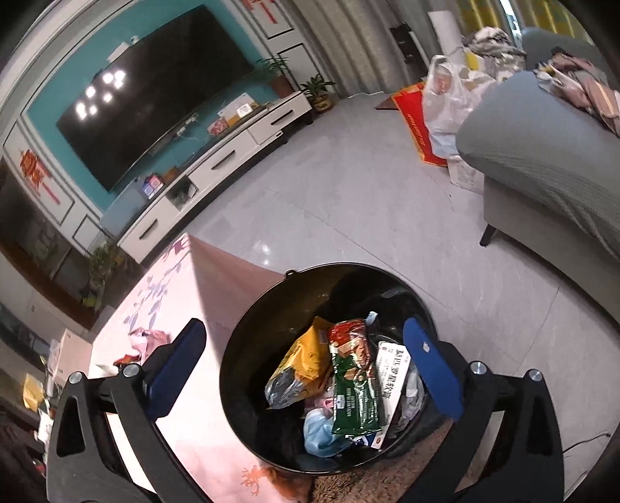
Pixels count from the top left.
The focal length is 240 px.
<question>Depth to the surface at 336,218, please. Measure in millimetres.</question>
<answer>963 mm</answer>
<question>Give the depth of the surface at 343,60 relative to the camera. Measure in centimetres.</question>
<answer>174.7 cm</answer>
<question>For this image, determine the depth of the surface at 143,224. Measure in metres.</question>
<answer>1.563 m</answer>
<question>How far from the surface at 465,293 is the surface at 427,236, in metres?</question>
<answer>0.235 m</answer>
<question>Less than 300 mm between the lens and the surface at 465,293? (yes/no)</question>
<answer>No</answer>
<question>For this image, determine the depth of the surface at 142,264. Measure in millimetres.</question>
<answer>1732 mm</answer>
